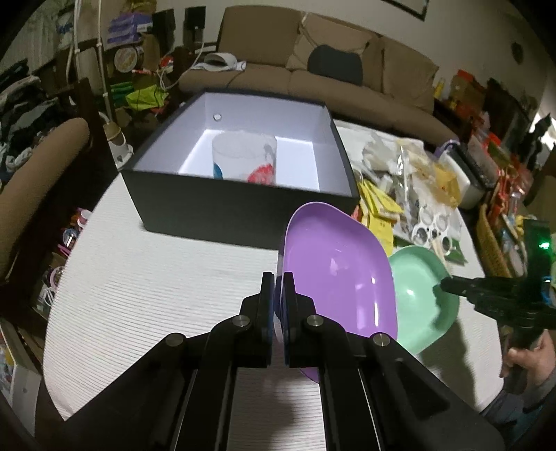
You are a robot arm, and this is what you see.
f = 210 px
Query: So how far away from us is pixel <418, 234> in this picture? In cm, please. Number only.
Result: 33.3
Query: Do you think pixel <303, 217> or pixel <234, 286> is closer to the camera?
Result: pixel <303, 217>
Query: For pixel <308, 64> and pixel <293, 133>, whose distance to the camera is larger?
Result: pixel <308, 64>
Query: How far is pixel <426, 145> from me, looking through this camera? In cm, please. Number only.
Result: 107.2
